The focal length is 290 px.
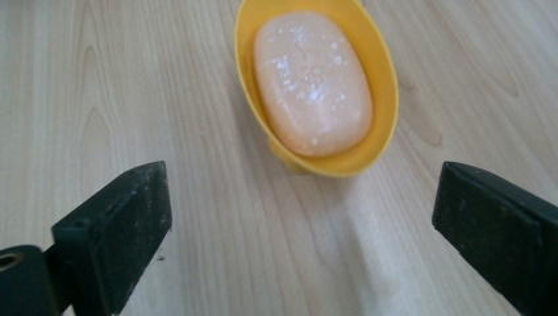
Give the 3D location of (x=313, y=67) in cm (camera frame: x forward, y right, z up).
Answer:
(14.7, 1.8, 4.6)

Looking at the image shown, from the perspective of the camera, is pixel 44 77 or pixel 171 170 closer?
pixel 171 170

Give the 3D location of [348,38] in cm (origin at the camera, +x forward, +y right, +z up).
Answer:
(16.1, 3.9, 6.7)

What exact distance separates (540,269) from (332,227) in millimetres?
114

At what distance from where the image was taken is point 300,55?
150 mm

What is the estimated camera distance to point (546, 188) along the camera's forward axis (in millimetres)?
169

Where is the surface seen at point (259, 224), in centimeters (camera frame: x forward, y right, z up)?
(17.4, -1.1, -4.1)

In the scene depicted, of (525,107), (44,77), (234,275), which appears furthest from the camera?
(44,77)

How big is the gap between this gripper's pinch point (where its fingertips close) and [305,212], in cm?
6.8

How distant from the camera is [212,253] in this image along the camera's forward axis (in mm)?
171

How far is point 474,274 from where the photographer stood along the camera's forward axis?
0.514ft

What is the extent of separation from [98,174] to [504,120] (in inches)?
10.73

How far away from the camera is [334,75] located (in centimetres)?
14.6

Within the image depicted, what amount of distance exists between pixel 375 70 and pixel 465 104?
83 mm

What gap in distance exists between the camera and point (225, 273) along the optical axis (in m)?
0.167

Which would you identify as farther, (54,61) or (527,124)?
(54,61)

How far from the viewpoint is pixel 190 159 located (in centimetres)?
19.2

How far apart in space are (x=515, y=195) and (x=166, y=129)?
19.1 cm

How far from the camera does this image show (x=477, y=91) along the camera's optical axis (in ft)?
0.632

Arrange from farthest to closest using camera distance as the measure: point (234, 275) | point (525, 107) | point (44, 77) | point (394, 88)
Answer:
1. point (44, 77)
2. point (525, 107)
3. point (234, 275)
4. point (394, 88)

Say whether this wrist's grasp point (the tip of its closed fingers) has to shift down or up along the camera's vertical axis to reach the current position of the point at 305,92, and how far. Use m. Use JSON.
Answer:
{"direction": "up", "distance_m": 0.039}

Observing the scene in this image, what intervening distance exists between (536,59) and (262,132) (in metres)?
0.197

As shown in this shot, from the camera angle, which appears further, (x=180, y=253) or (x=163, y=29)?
(x=163, y=29)

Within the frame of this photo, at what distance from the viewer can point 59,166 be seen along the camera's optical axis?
19.7 centimetres

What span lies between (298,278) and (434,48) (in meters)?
0.185

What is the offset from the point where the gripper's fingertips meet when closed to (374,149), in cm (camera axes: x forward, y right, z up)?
(2.4, 3.7, 1.0)

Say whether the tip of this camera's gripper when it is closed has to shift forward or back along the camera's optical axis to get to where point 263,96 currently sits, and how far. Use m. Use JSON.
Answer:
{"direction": "forward", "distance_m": 0.038}
